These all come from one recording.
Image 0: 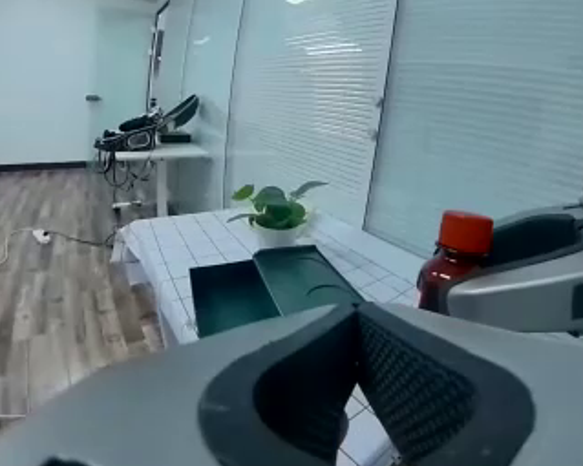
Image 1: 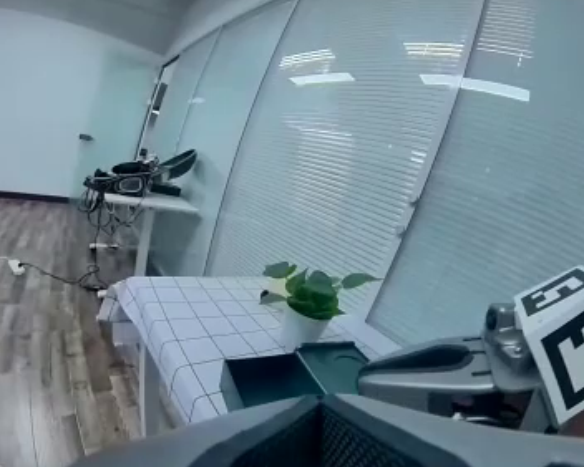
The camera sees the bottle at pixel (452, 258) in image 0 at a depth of 5 inches.
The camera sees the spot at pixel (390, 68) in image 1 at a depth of 34 inches.
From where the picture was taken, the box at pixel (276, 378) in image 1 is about 15 inches away.
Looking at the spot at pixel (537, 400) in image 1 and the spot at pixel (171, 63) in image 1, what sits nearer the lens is the spot at pixel (537, 400) in image 1.
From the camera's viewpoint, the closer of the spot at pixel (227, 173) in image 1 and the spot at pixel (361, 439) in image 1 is the spot at pixel (361, 439) in image 1.
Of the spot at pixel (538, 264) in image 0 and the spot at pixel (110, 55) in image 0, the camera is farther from the spot at pixel (110, 55) in image 0.
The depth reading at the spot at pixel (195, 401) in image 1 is 12 inches.
